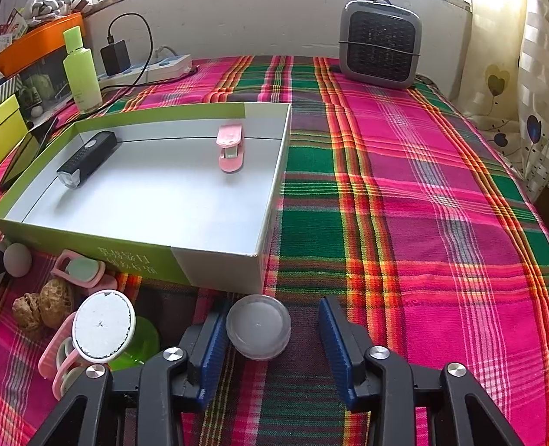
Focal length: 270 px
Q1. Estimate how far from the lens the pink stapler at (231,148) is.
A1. 0.180 m

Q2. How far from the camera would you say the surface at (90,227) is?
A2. 0.163 m

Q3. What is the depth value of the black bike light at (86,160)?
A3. 0.192 m

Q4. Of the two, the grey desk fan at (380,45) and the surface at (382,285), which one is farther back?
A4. the grey desk fan at (380,45)

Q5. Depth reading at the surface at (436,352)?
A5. 0.104 m

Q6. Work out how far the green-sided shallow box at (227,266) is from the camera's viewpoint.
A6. 0.112 m

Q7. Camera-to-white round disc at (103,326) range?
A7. 0.088 m

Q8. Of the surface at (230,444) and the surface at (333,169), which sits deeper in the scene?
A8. the surface at (333,169)

